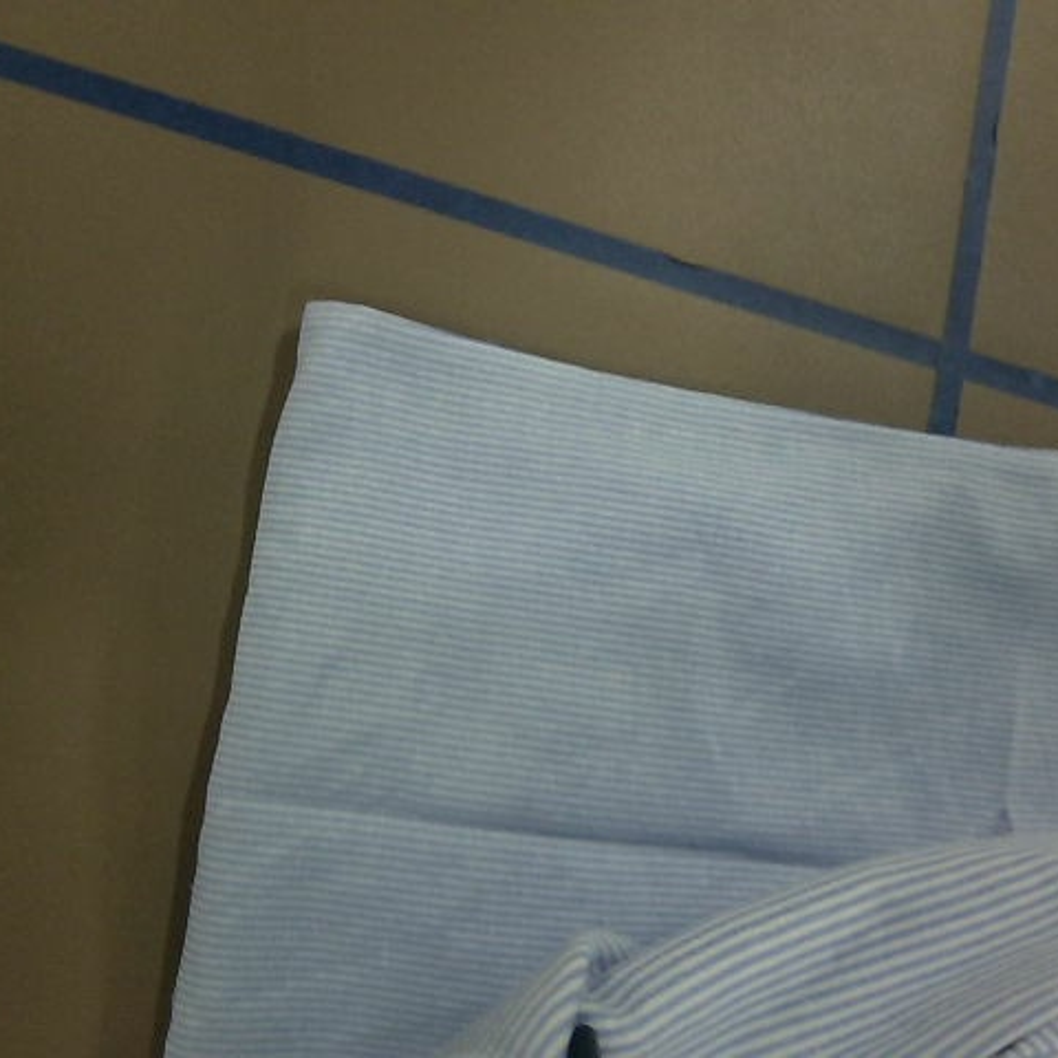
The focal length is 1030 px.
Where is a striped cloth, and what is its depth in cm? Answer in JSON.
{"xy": [609, 655], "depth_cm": 28.3}
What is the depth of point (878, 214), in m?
0.329
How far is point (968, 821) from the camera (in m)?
0.295
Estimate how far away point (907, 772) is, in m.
0.297
